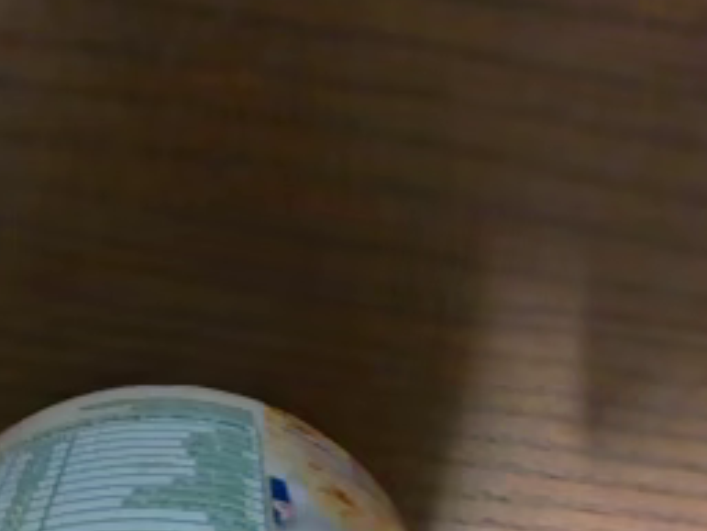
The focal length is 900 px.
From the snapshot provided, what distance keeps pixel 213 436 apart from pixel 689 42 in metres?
0.07

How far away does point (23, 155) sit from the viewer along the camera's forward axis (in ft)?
0.33

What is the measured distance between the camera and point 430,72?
4.09 inches

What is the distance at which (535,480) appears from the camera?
0.389ft

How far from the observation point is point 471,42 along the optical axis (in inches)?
4.09

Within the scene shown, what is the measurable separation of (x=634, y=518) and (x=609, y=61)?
58 mm

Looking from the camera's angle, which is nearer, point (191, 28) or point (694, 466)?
point (191, 28)

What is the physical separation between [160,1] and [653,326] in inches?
2.73

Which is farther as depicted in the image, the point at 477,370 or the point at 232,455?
the point at 477,370

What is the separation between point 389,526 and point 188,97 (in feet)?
0.17

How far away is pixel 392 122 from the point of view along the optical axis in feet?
0.34

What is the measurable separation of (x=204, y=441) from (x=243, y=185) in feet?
0.10

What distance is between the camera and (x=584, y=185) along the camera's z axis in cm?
11.0

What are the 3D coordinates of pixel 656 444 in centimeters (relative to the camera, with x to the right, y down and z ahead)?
(3.8, 2.3, 12.0)

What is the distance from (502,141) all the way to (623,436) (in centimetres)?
4.1

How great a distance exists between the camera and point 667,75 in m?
0.11

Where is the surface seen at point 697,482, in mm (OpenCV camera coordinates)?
(43, 28, 122)

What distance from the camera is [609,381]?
0.12 meters

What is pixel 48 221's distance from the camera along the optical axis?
3.99 inches

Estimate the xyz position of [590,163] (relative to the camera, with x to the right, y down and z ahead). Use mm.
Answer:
(26, -11, 109)
